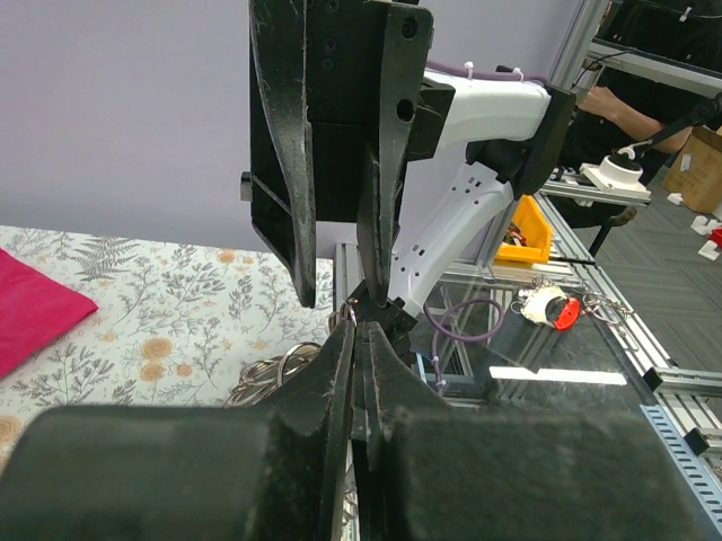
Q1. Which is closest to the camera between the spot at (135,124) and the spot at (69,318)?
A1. the spot at (69,318)

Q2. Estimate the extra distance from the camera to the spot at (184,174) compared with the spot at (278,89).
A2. about 23.2 inches

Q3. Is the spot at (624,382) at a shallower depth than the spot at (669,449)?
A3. no

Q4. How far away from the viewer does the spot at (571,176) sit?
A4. about 53.7 inches

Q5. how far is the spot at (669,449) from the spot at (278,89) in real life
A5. about 28.2 inches

